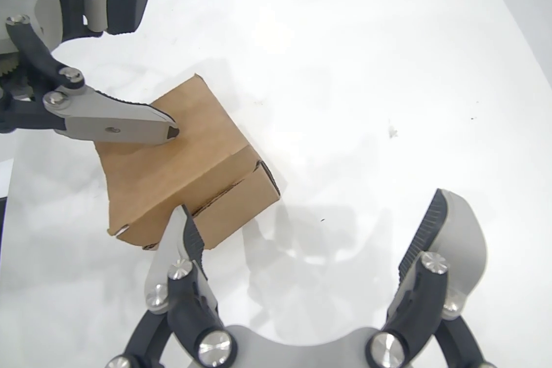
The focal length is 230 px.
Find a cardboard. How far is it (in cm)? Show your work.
Position in the image: (211, 170)
Edges: (108, 227), (242, 134)
Span in the image = √((242 - 108)² + (227 - 134)²) = 163 px
Real span ≈ 8.5 cm
Depth = focal length · real span / span in the image = 230 · 8.5 / 163 = 12.0 cm
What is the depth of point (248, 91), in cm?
23.7
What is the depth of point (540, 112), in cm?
21.7
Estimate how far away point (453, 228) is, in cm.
7.5
